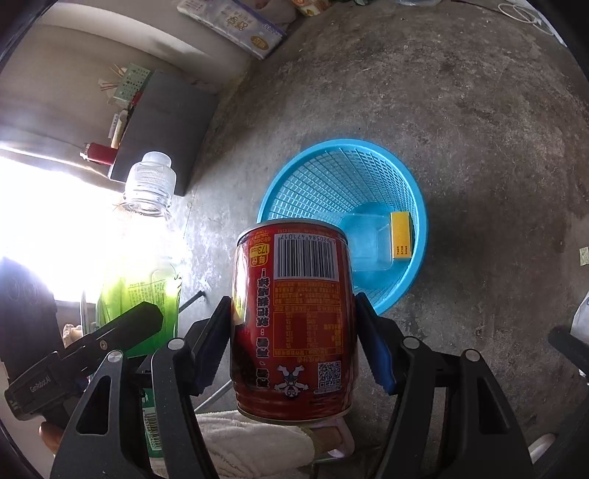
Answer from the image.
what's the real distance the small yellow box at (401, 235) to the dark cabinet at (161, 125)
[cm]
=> About 105.4 centimetres.
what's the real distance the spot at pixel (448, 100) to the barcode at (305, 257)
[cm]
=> About 55.4 centimetres.
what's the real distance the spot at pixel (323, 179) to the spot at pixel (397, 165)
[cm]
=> About 15.7 centimetres.
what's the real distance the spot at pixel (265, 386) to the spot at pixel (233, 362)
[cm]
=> About 2.0 centimetres.
